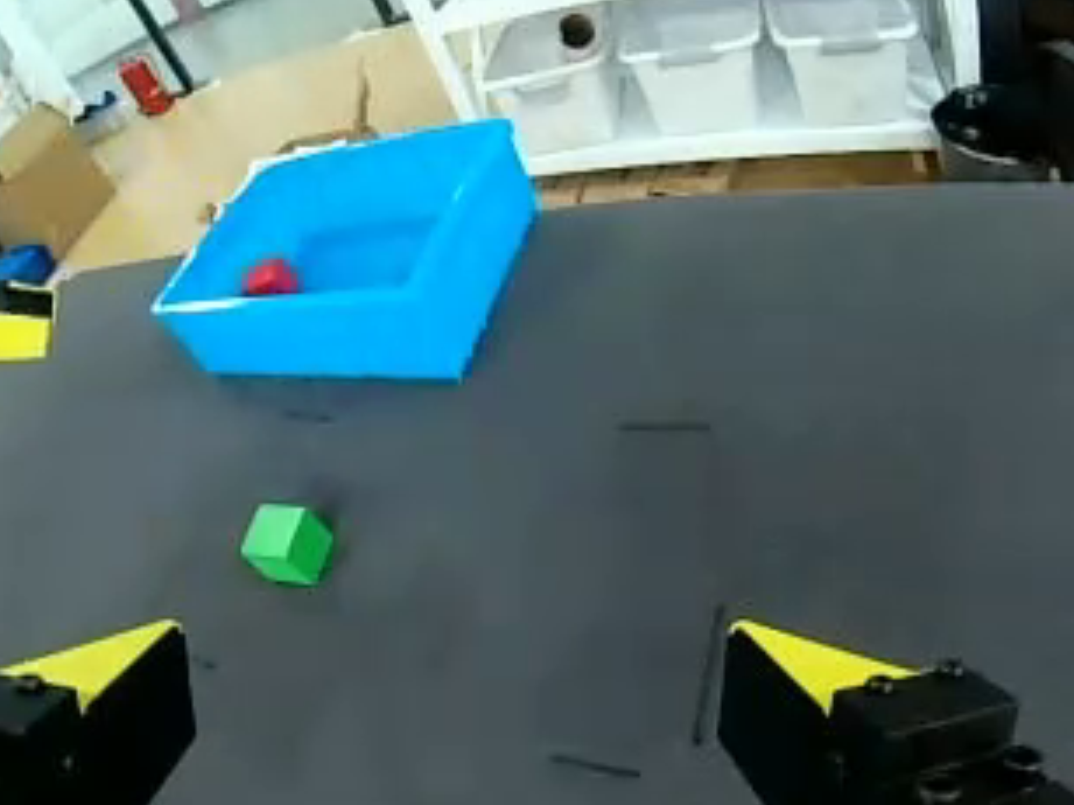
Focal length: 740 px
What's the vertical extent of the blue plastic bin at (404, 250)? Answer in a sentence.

I'd say 70 millimetres.

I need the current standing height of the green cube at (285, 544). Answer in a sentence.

I'd say 27 millimetres.

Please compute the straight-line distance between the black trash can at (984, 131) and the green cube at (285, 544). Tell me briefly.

About 1365 millimetres, straight-line.

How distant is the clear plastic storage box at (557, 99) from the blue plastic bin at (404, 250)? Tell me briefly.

~1157 millimetres

